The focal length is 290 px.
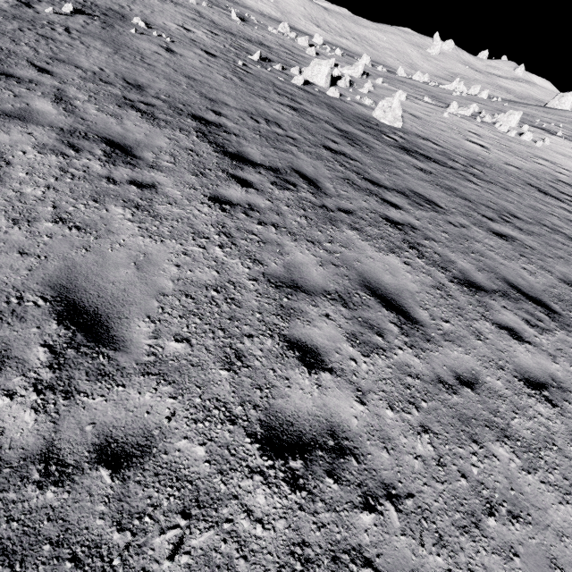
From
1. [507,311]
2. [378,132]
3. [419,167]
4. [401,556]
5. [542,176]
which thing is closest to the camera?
[401,556]

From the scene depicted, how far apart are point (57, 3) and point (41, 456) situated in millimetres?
18393

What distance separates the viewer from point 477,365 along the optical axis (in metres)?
4.21

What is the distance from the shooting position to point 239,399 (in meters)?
2.78

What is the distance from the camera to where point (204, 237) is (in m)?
4.34

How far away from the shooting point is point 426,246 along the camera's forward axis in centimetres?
651

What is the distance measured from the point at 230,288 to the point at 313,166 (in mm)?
5463

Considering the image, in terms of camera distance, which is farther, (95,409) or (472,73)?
(472,73)

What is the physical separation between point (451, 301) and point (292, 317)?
3277 mm

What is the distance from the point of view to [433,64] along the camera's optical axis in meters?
76.9

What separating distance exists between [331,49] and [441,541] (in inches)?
2029

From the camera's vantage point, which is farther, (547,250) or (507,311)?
(547,250)

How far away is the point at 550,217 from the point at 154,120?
14610 millimetres

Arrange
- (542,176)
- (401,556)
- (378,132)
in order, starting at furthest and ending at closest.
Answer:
1. (542,176)
2. (378,132)
3. (401,556)

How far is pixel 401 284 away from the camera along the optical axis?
509 cm

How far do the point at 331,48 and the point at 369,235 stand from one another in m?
48.9

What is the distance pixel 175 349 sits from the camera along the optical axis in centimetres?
294

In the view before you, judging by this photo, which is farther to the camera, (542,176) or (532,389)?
(542,176)

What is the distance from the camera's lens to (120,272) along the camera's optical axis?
3.41 metres

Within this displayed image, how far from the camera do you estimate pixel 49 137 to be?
495 centimetres

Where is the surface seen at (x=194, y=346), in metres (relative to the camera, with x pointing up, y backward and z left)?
(-0.64, -3.03, 0.97)

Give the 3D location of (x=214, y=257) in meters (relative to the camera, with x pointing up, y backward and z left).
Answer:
(0.40, -4.09, 1.02)

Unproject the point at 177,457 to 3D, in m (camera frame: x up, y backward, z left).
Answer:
(-1.38, -2.30, 0.87)
